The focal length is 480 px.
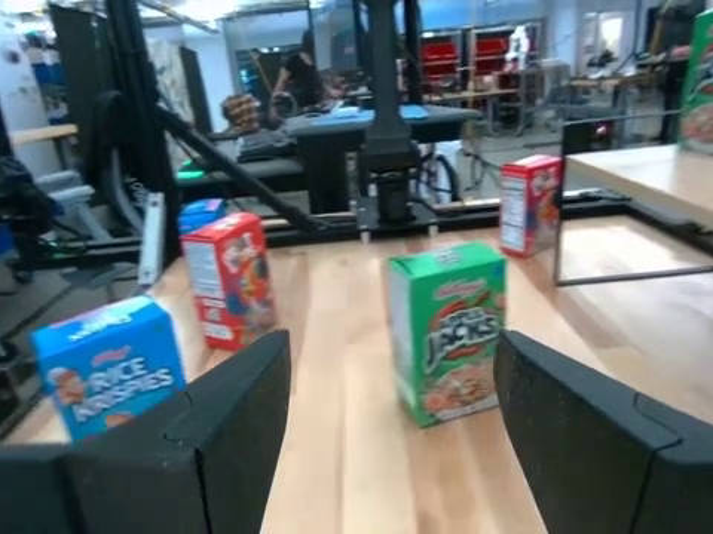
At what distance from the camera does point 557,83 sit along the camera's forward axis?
159.31 inches

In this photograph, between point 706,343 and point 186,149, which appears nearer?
point 706,343

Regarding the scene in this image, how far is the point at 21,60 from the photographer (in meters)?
2.926

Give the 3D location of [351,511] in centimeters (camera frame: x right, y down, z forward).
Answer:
(-0.3, 14.5, 28.3)

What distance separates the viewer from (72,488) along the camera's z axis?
0.117ft

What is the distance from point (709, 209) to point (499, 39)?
429.8 centimetres

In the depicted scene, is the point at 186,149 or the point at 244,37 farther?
the point at 244,37

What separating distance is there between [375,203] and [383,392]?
501 millimetres

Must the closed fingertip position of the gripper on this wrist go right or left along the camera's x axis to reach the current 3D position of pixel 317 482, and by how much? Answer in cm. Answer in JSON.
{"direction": "left", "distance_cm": 3.4}

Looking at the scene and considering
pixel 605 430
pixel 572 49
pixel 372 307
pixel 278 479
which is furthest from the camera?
pixel 572 49

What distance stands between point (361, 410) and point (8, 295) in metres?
2.303

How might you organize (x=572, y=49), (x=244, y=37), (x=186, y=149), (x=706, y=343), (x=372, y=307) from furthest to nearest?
(x=572, y=49) → (x=244, y=37) → (x=186, y=149) → (x=372, y=307) → (x=706, y=343)

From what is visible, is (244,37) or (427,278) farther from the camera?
(244,37)

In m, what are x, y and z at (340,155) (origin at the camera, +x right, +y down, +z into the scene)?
(-0.037, -0.267, 1.152)

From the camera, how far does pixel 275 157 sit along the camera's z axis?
1.299 m

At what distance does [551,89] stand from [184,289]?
4215mm

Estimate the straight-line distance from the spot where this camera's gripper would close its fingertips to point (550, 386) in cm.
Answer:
3.7

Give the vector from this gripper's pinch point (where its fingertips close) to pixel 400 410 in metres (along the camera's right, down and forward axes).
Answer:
(0.024, 0.090, 0.256)

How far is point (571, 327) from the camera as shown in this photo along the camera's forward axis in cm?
46.3

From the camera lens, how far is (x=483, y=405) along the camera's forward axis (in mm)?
361

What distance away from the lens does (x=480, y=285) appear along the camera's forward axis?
1.064ft

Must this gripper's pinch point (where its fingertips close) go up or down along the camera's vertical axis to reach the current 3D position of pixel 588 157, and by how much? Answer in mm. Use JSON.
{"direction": "up", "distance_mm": 126}

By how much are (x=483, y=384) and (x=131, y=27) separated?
0.640m

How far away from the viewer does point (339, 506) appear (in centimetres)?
28.6

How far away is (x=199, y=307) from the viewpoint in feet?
1.554

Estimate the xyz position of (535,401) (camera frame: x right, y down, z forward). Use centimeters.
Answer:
(3.2, 2.4, 8.6)

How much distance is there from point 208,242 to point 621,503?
419 millimetres
